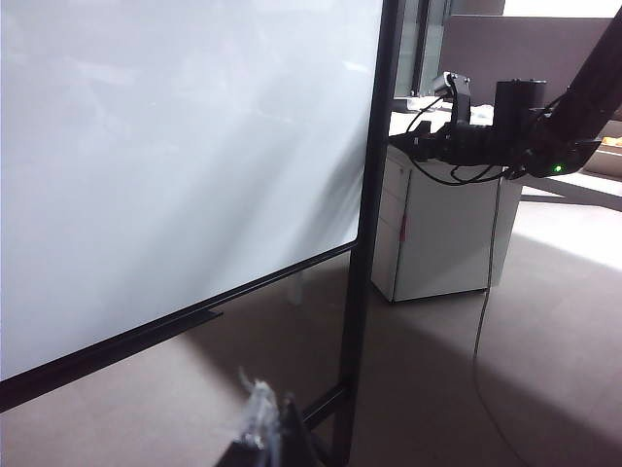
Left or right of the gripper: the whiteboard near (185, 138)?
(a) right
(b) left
b
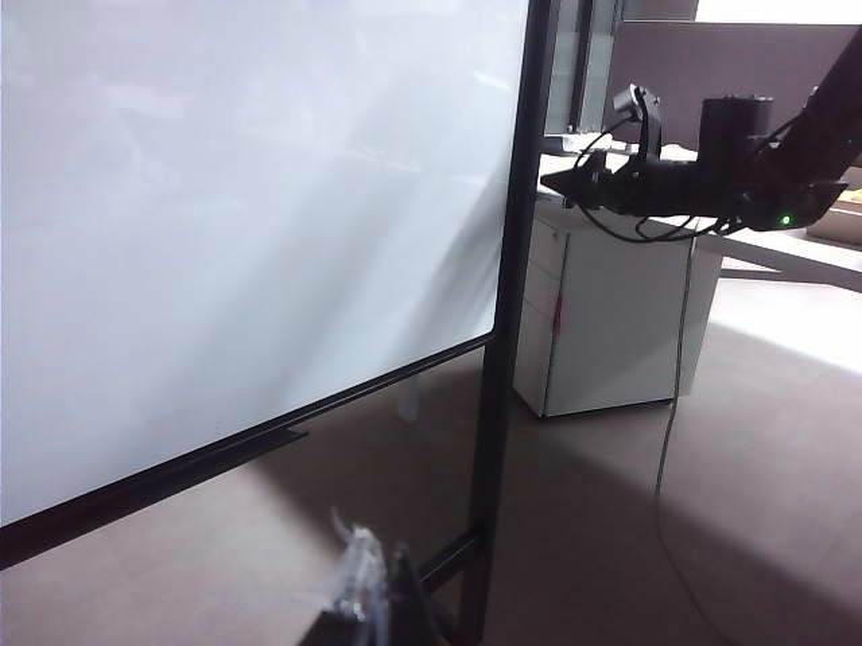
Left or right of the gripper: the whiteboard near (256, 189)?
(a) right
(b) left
b
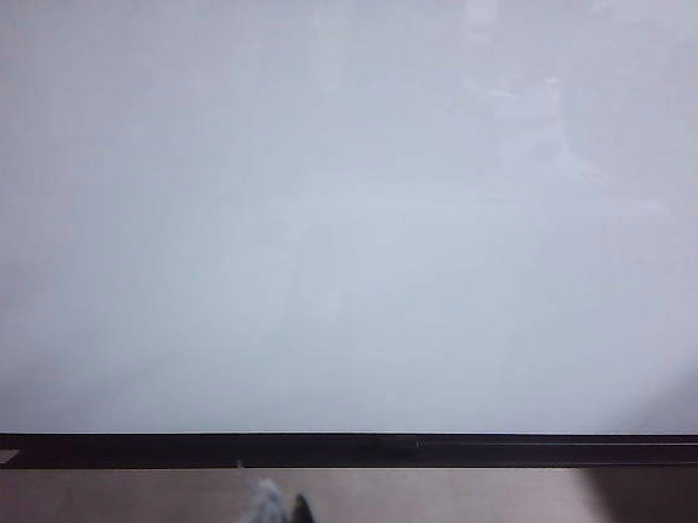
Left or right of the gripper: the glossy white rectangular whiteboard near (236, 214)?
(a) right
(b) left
b
